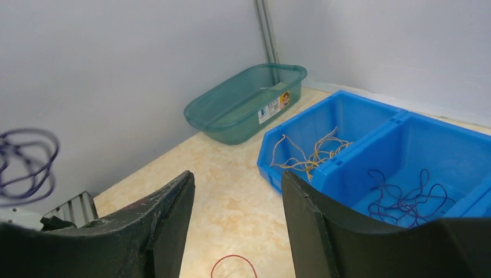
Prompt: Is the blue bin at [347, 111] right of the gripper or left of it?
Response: Right

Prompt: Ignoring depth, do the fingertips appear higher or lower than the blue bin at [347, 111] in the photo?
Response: Lower

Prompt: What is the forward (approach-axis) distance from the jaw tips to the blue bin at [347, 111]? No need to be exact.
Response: 31cm

